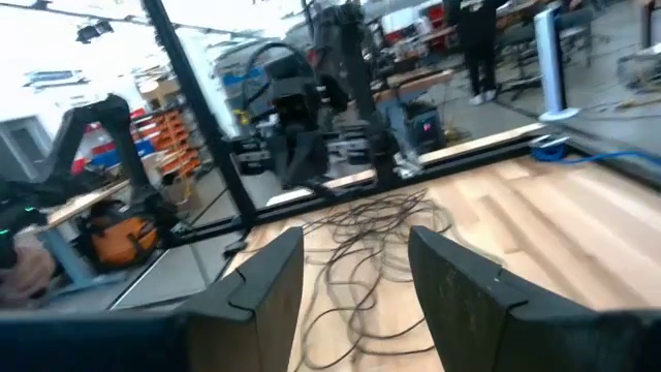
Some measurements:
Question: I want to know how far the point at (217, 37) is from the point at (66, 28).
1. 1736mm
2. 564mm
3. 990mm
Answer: 1. 1736mm

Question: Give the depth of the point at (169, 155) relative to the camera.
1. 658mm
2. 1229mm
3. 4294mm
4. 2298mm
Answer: 3. 4294mm

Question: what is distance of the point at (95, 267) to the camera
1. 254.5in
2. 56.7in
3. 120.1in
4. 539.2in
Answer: 3. 120.1in

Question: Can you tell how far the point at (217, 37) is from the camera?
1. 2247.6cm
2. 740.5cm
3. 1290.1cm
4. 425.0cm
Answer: 4. 425.0cm

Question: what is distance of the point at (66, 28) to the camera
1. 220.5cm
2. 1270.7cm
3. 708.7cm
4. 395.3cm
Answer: 4. 395.3cm

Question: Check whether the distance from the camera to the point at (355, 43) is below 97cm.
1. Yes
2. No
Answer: 1. Yes

